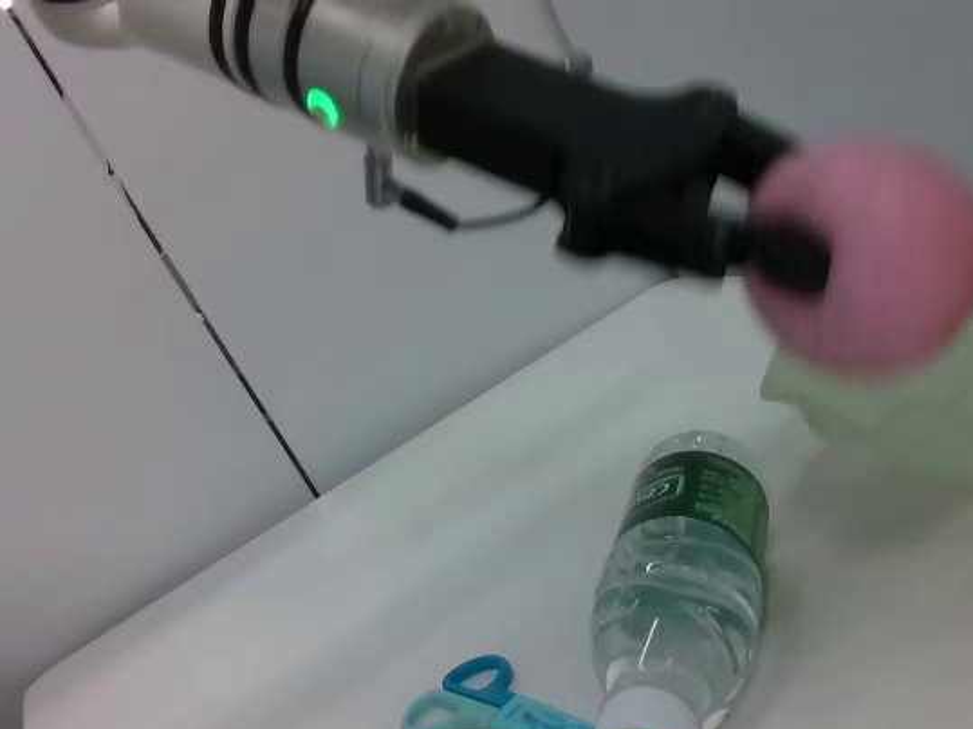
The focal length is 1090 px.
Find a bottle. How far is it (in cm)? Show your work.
Pixel: (679, 590)
Endpoints: (594, 602), (758, 630)
Size in pixels = √((758 − 594)² + (630 − 602)²) = 166 px
Actual size ≈ 5.8 cm
Depth = focal length × actual size / size in pixels = 1090 × 5.8 / 166 = 38.1 cm
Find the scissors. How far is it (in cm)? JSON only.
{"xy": [491, 711], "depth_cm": 43.8}
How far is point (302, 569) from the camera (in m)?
0.715
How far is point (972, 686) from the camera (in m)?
0.340
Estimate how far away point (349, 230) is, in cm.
85.1
